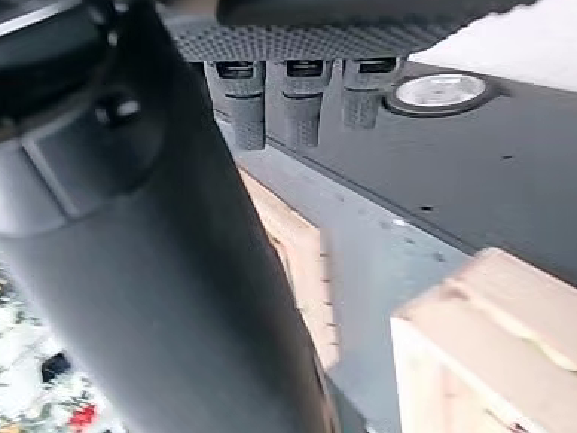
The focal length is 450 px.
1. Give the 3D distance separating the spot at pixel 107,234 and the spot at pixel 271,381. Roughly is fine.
4 centimeters
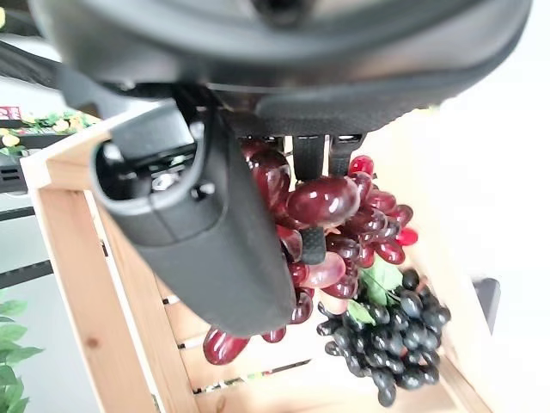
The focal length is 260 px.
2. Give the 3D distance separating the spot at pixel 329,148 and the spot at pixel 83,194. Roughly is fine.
26 centimeters
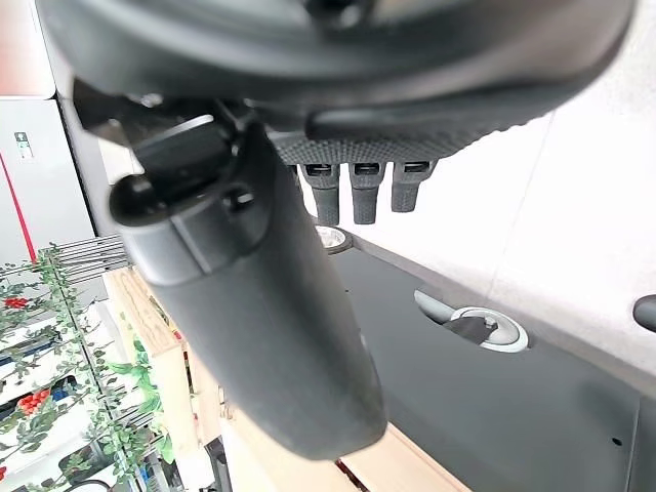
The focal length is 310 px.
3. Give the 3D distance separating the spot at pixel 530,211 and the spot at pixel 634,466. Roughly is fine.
37 centimeters
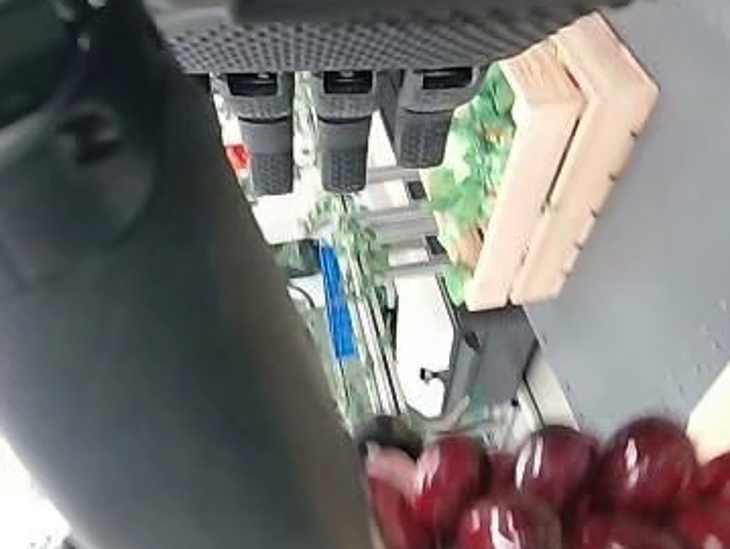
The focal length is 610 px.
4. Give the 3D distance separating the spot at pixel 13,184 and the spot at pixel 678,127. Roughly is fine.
73 centimeters
